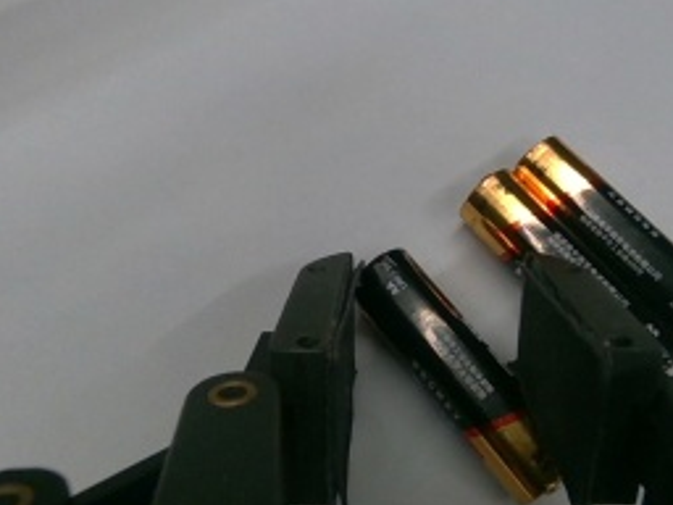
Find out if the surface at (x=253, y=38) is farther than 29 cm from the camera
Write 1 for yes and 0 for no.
0
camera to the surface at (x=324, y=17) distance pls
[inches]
Roughly 6.0 in.
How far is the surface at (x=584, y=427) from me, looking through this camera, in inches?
I'd say 2.8 in.
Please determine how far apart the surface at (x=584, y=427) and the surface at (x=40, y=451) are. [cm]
Somewhere around 9.2 cm.
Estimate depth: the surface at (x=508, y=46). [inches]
Roughly 5.8 in from the viewpoint.
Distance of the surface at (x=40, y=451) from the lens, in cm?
It's 10.5 cm away.
